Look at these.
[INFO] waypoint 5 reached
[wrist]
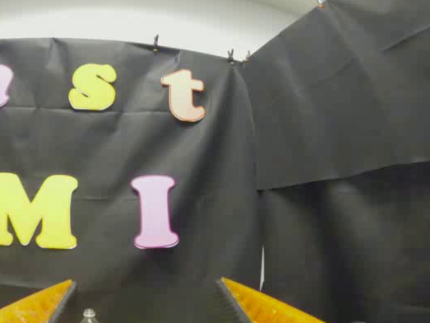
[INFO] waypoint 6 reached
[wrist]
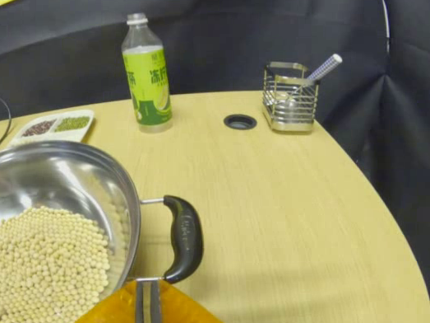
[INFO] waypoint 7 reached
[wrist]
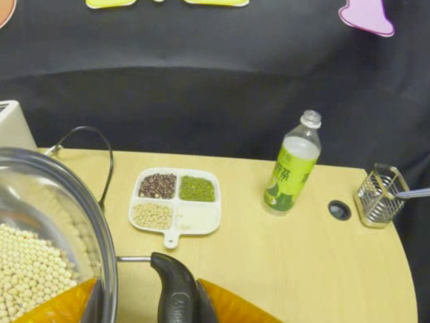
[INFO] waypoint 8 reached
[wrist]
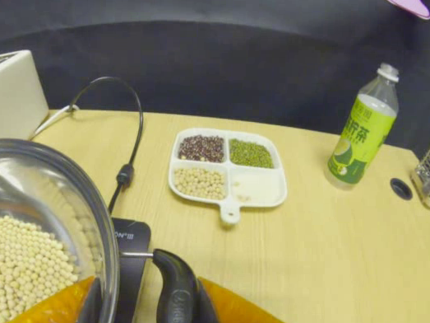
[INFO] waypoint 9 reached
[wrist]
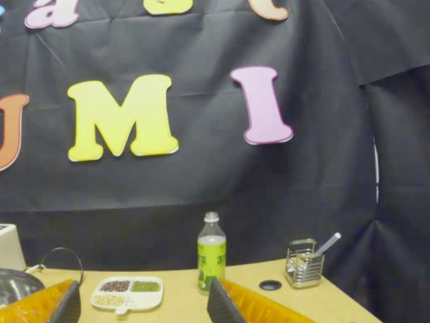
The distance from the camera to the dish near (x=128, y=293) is 0.502 m.
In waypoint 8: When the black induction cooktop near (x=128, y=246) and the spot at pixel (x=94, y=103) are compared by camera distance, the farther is the spot at pixel (x=94, y=103).
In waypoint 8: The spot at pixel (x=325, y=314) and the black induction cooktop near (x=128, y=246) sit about 0.220 m from each other.
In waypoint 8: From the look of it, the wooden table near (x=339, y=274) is 0.260 m from the camera.
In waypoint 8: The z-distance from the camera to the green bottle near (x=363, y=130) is 0.319 m.
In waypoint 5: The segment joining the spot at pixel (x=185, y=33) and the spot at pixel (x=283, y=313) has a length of 1.535 m.
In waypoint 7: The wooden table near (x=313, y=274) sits 0.381 m from the camera.
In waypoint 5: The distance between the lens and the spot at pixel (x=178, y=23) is 1.382 m.
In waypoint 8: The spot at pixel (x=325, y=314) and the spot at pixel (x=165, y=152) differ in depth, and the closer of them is the spot at pixel (x=325, y=314).
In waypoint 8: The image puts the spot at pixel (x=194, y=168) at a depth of 0.355 m.
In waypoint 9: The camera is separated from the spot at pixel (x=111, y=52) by 0.768 m.
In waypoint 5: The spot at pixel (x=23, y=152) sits 0.742 m from the camera.
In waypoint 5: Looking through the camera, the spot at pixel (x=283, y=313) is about 0.107 m away.
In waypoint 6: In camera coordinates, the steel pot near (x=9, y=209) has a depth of 0.239 m.
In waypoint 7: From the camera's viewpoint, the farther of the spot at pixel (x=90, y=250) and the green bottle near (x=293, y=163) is the green bottle near (x=293, y=163).
